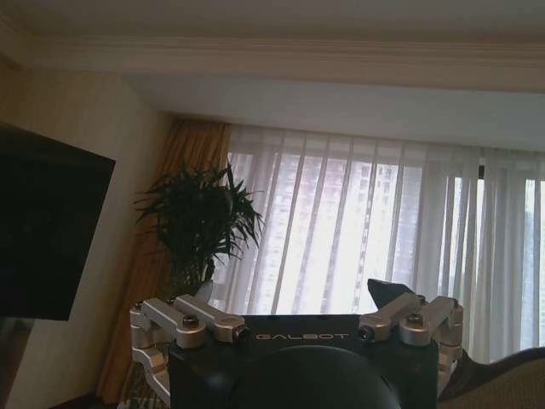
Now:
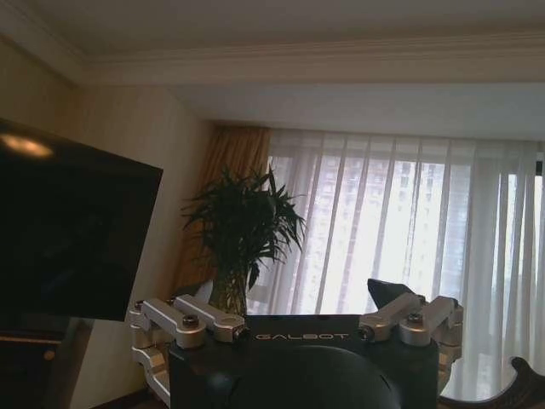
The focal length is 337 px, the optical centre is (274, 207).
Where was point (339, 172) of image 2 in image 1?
[298, 170]
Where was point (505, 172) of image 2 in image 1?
[452, 175]
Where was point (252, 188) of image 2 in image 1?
[210, 183]
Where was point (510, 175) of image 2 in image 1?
[456, 178]
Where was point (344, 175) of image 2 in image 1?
[303, 173]
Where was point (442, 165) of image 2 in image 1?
[396, 167]
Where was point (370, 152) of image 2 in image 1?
[329, 152]
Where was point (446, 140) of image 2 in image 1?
[400, 143]
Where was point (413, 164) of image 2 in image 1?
[369, 164]
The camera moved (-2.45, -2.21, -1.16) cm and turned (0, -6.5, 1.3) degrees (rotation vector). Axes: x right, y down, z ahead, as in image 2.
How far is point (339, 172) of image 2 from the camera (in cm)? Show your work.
In image 1: (298, 170)
Lens distortion: small
Without the rotation = (298, 170) rotated by (0, 6.5, -1.3) degrees = (336, 168)
Shift in y = 168 - 172 = -4 px, too small to triangulate
Depth ≈ 264.2 cm
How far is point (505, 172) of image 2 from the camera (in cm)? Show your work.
In image 1: (452, 175)
Lens distortion: small
Without the rotation = (452, 175) rotated by (0, 6.5, -1.3) degrees = (503, 168)
Shift in y = 168 - 172 = -4 px, too small to triangulate
Depth ≈ 230.2 cm
